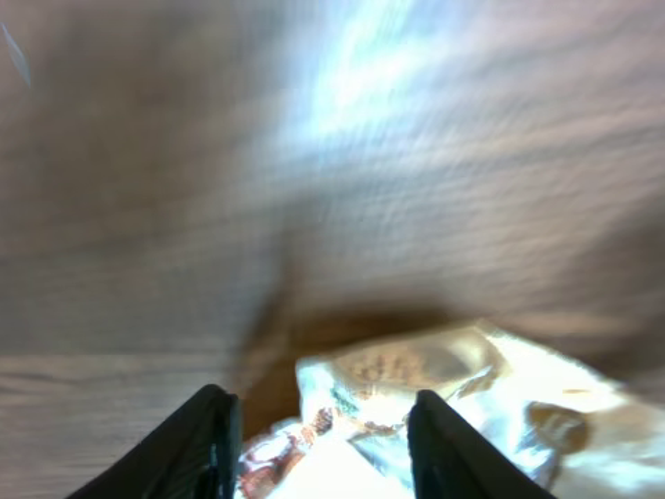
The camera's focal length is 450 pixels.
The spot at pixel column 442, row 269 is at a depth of 17.2 centimeters.
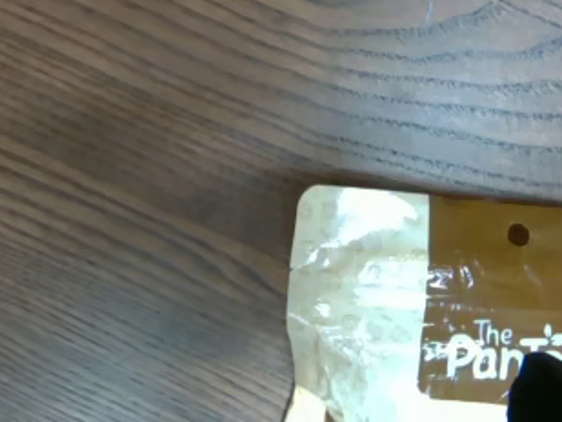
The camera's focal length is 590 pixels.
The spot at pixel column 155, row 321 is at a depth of 24.4 centimeters.
